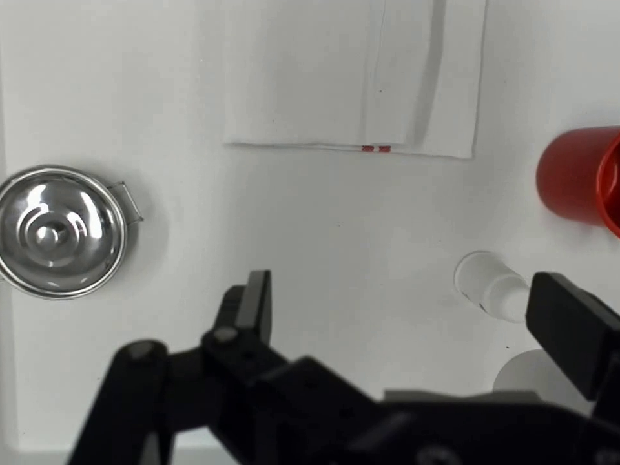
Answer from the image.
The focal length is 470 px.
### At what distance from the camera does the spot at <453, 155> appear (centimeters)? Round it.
39

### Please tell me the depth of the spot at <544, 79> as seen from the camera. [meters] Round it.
0.39

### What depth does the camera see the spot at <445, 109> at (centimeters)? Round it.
38

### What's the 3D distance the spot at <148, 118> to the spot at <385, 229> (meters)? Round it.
0.21

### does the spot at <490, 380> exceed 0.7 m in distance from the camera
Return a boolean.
false

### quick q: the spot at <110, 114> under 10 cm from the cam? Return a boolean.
false

